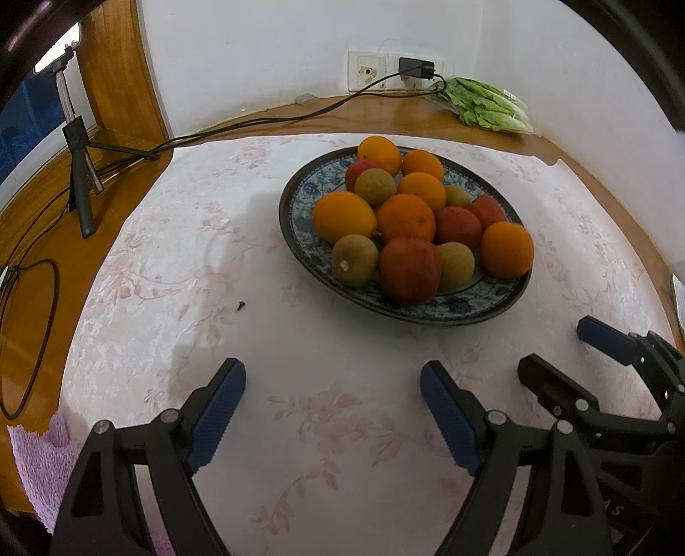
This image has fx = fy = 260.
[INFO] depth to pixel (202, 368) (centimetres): 11.8
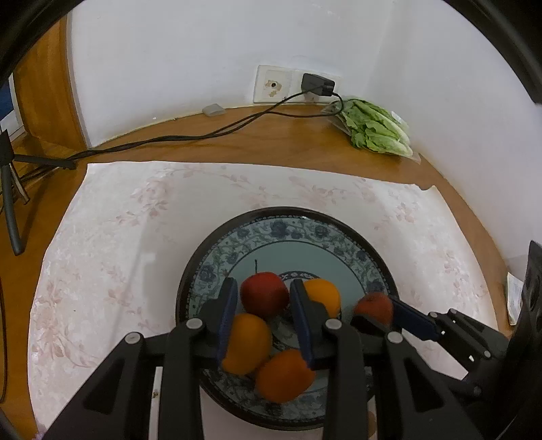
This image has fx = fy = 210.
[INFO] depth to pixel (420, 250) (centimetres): 21.0
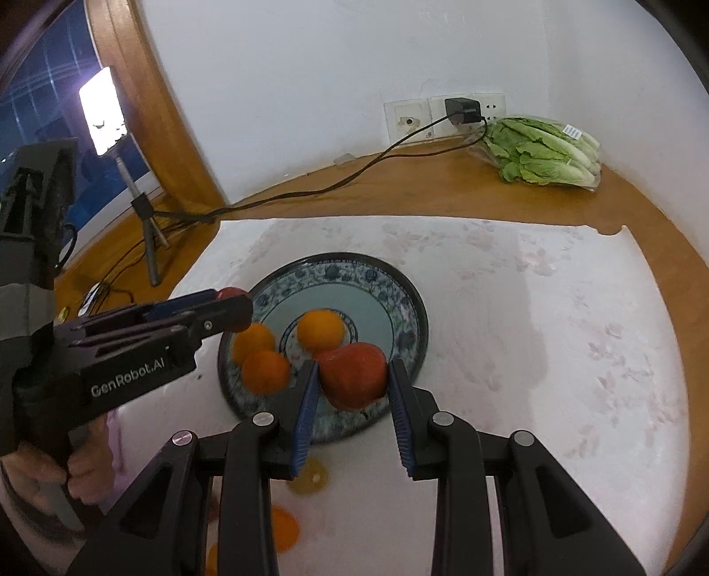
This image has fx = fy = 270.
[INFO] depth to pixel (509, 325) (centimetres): 19.2
